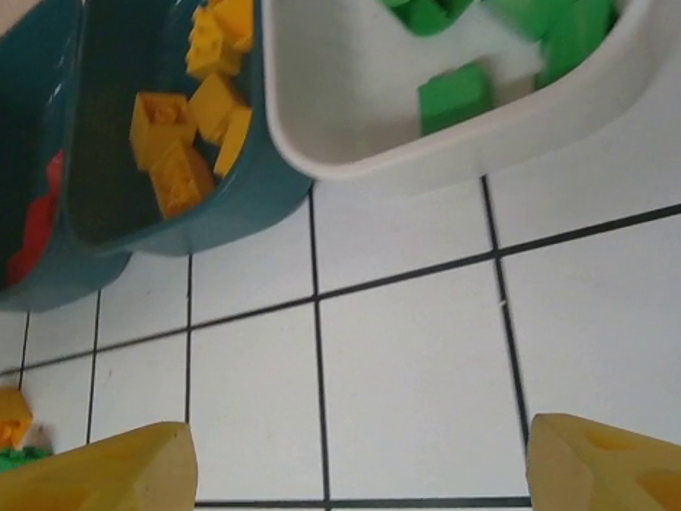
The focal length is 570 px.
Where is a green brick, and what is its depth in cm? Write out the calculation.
Position in the image: (456, 95)
Edges: (420, 109), (489, 84)
Apparent span = sqrt((489 - 420)**2 + (109 - 84)**2) = 73 px
Actual span ~ 3.3 cm
Depth = focal length * actual span / apparent span = 570 * 3.3 / 73 = 25.8 cm
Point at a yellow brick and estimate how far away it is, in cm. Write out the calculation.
Position in the image: (217, 95)
Edges: (199, 128), (232, 82)
Apparent span = sqrt((232 - 199)**2 + (128 - 82)**2) = 57 px
Actual span ~ 3.6 cm
Depth = focal length * actual span / apparent span = 570 * 3.6 / 57 = 36.0 cm
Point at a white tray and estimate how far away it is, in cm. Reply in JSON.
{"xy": [348, 70], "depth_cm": 31.3}
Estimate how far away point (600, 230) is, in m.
0.228
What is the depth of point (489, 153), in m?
0.230
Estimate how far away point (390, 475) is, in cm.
25.3
